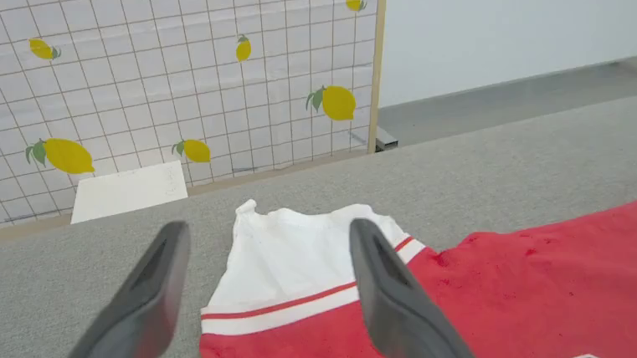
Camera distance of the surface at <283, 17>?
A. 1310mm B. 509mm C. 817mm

C

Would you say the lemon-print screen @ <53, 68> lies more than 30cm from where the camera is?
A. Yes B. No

A

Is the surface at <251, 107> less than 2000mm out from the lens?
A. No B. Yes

B

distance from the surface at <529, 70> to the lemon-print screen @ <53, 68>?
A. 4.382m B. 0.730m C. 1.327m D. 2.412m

C

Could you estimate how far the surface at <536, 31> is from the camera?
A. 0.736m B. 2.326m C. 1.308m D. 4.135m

C

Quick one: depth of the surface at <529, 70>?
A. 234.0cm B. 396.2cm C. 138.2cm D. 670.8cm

C

